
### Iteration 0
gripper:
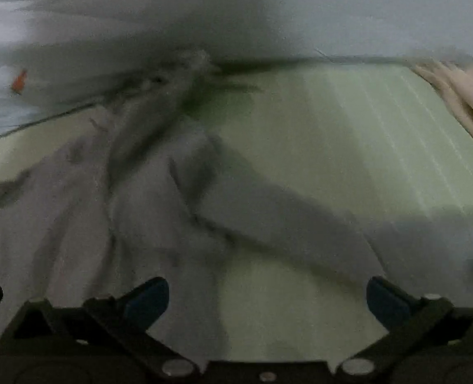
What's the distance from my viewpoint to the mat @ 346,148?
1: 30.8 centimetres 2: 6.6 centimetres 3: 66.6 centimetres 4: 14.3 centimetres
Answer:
1
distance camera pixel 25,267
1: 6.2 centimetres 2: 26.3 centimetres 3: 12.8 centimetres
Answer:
2
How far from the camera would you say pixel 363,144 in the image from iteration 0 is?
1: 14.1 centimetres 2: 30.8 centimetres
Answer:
2

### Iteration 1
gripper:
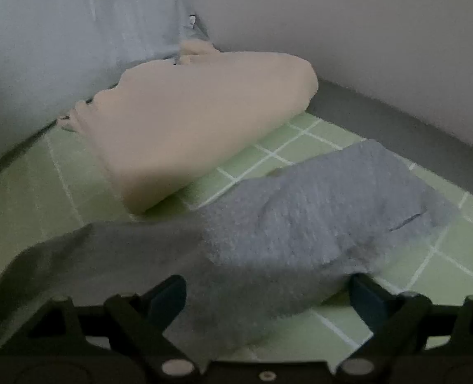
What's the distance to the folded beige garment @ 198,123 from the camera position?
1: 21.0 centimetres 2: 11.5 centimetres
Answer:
1

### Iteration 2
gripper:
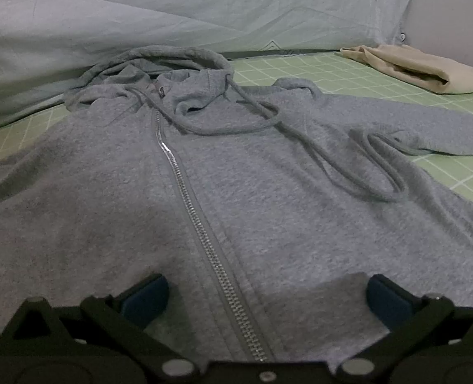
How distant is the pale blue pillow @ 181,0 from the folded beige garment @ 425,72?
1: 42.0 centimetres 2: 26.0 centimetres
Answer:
1
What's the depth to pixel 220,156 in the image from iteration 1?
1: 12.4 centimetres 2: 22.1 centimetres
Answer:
2
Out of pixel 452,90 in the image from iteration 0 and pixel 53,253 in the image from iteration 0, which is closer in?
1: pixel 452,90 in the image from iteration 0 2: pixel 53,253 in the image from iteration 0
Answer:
2
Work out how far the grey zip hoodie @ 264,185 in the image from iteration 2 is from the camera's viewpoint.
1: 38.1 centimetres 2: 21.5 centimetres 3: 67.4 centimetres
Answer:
2
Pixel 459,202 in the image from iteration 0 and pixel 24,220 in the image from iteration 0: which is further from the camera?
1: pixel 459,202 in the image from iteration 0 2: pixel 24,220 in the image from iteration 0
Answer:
2
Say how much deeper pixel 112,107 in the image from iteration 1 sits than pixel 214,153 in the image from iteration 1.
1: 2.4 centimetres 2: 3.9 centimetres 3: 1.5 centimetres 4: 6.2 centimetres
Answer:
4
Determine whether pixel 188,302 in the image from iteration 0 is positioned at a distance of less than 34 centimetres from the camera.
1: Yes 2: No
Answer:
1
